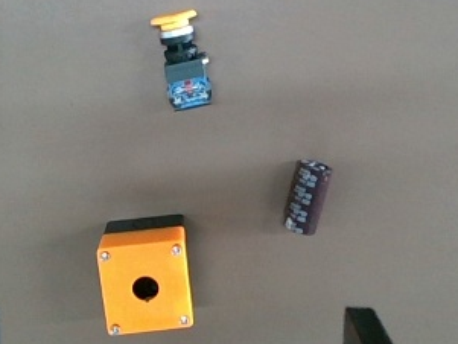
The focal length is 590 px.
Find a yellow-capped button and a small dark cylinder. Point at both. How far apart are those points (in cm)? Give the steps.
Yellow-capped button: at (181, 60), depth ~ 48.9 cm
Small dark cylinder: at (306, 197), depth ~ 51.6 cm
Gap across the image ~ 15.9 cm
Depth gap = 51.6 - 48.9 = 2.7 cm
Straight-line distance = sqrt(gap across the image**2 + depth gap**2) = sqrt(15.9**2 + 2.7**2) = 16.1 cm
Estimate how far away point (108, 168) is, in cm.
52.8
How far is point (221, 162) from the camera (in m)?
0.532
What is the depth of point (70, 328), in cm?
55.5
